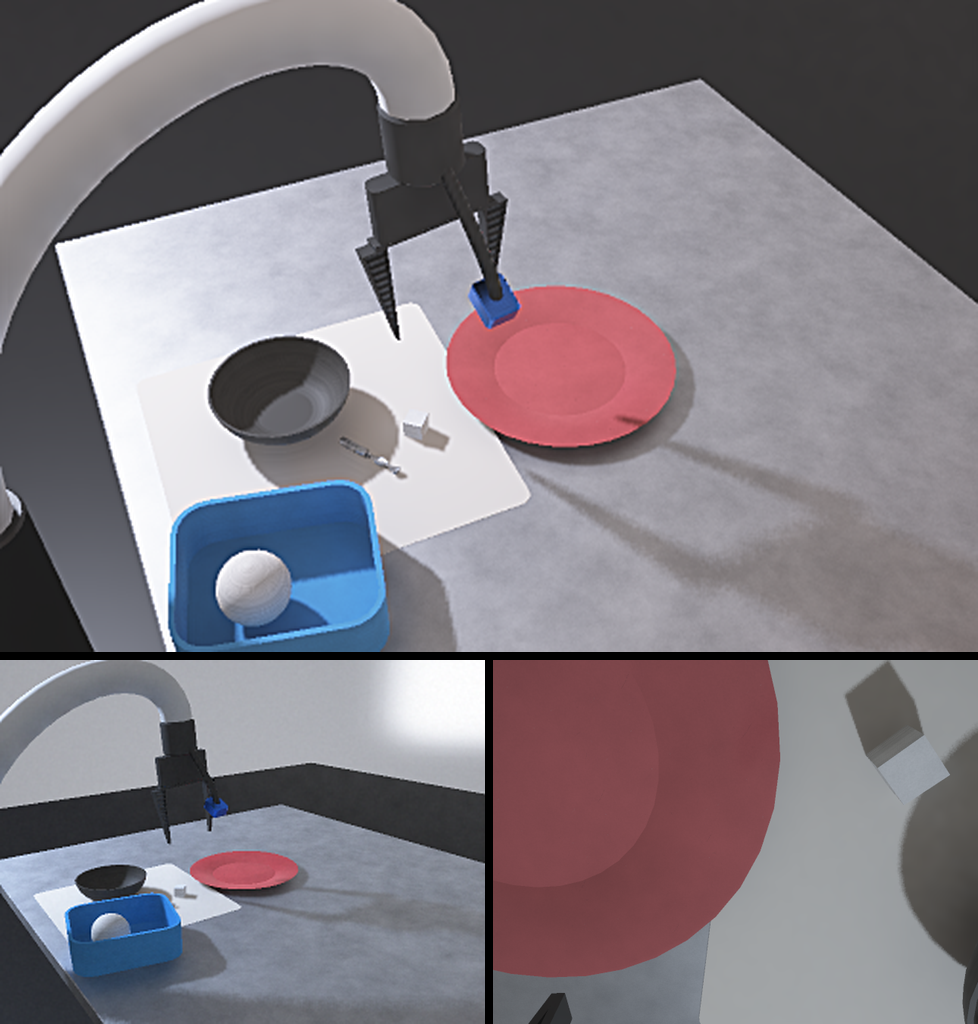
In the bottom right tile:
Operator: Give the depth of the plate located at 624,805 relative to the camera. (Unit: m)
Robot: About 0.198 m from the camera.
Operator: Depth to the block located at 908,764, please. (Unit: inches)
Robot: Close to 6.5 in.
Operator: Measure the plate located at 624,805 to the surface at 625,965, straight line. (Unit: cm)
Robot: About 9.4 cm.
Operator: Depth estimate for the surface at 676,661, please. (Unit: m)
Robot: It's 0.161 m away.
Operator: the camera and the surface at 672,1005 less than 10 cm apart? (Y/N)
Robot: N
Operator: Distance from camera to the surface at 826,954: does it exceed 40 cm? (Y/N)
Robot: N
